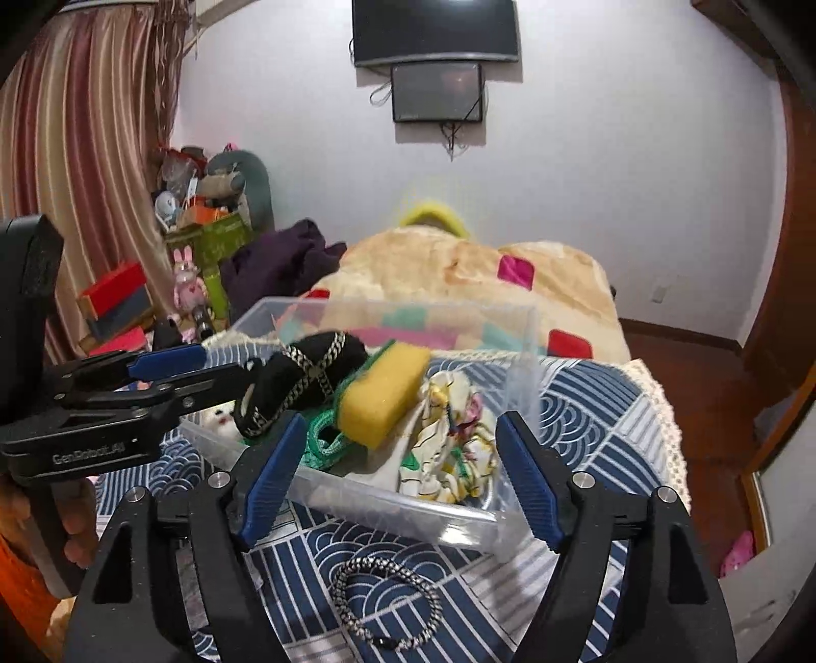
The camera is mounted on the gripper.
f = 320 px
width of the sponge?
about 3.4cm
Which has the lower depth value, the blue patterned cloth or the sponge?
the sponge
So how far away from us is the beige blanket in this picture?
about 71.3cm
